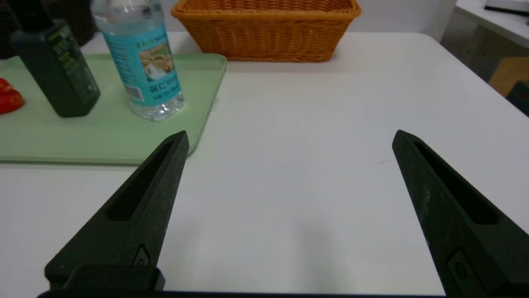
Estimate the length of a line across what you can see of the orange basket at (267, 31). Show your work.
Real span ≈ 24.8 cm
Edge pixels: (187, 31), (345, 31)
Span in the image = 345 − 187 = 158 px
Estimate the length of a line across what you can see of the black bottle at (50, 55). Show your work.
Real span ≈ 6.5 cm
Edge pixels: (26, 68), (76, 42)
Span in the image = √((76 − 26)² + (68 − 42)²) = 56 px
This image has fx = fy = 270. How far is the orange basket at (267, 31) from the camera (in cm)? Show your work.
Depth = focal length × real span / span in the image = 270 × 24.8 / 158 = 42.4 cm
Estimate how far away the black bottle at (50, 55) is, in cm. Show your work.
Depth = focal length × real span / span in the image = 270 × 6.5 / 56 = 31.3 cm
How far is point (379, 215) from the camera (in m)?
0.23
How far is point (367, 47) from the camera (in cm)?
50.9
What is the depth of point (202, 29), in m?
0.42
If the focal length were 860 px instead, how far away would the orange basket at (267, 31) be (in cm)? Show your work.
Depth = focal length × real span / span in the image = 860 × 24.8 / 158 = 135.0 cm
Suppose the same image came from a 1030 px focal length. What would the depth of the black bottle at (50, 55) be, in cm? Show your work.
Depth = focal length × real span / span in the image = 1030 × 6.5 / 56 = 119.6 cm
